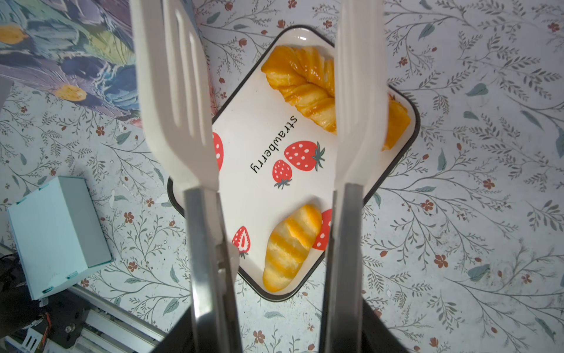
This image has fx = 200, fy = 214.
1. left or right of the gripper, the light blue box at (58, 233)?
Left.
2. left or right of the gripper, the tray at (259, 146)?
Left.
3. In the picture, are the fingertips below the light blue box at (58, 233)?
Yes.
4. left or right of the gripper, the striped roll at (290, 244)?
Right.
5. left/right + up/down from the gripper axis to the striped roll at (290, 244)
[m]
0.016 m to the right; 0.119 m down.
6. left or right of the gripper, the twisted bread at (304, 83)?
Right.
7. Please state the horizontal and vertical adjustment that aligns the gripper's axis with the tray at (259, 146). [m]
0.031 m to the left; 0.025 m down.
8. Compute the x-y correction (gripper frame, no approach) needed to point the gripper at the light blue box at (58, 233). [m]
0.347 m to the left; 0.132 m down.
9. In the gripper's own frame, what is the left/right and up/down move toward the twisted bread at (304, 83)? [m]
0.041 m to the right; 0.065 m up.
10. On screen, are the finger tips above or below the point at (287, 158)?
Below.
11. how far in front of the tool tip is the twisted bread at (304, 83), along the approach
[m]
0.260 m.
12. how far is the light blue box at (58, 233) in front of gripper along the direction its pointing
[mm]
178 mm.
